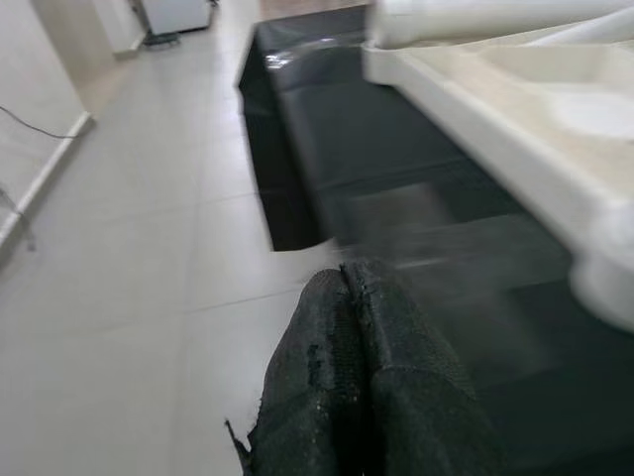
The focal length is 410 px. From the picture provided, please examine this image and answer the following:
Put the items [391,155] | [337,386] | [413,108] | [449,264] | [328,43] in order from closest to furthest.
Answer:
[337,386] → [449,264] → [391,155] → [413,108] → [328,43]

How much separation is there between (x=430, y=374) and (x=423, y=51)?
15.29 inches

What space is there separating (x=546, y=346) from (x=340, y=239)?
12.8 centimetres

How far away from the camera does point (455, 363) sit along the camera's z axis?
0.065 metres

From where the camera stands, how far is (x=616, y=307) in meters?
0.182

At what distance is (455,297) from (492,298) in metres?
0.018

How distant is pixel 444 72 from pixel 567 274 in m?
0.217

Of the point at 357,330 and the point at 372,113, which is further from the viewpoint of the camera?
the point at 372,113

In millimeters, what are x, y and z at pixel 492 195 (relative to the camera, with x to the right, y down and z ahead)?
(111, -30, 263)

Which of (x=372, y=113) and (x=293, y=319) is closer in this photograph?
(x=293, y=319)

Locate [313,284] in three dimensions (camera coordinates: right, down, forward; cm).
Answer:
(-0.2, 0.9, 8.7)

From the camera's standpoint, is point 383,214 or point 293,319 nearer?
point 293,319

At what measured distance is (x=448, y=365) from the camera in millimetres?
64

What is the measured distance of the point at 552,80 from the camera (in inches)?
14.60

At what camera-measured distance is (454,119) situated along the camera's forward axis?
0.316 meters

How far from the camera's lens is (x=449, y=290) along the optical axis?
0.205m

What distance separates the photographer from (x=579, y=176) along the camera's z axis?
0.214 metres

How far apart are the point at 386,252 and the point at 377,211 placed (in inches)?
1.52

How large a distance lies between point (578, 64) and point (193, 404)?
90.7 centimetres

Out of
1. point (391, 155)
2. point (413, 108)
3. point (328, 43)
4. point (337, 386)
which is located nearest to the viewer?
point (337, 386)

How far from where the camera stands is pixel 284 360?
0.228 feet

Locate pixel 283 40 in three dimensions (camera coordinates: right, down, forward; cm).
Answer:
(-5.7, -29.2, 57.8)

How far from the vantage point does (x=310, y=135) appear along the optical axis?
35.5 cm
